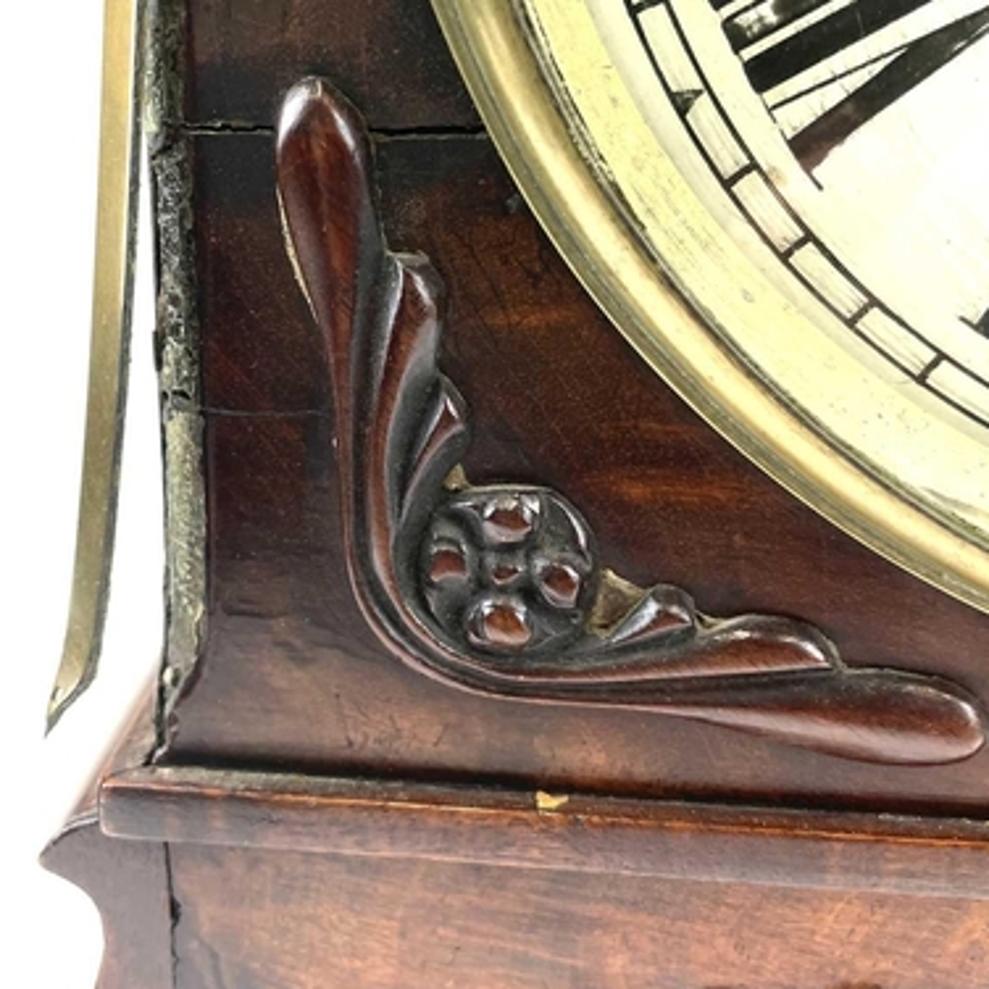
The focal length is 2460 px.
- the carved wooden ornament at (535, 543) depth from viewpoint: 0.34 metres
- the surface at (482, 753) depth estimate: 0.35 metres
- depth of the surface at (898, 80): 0.31 metres
- Euclidean distance the carved wooden ornament at (535, 543) to the surface at (343, 448): 0.03 metres
- the surface at (853, 103) z-depth: 0.32 metres
